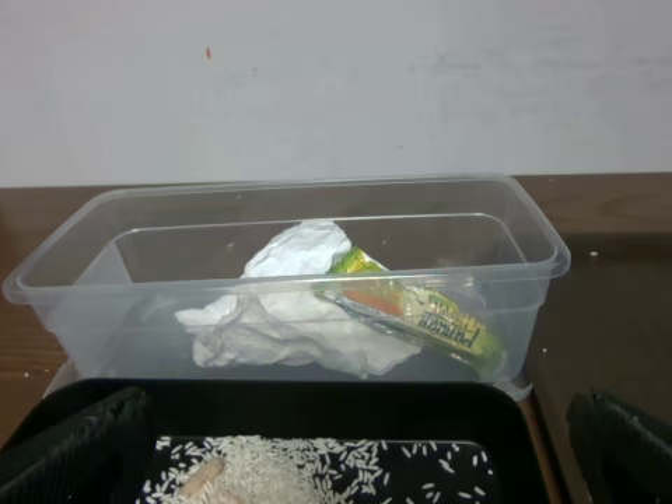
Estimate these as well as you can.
For the fingers to line up with the black tray at (447, 413), the hand should shift 0.05 meters right.
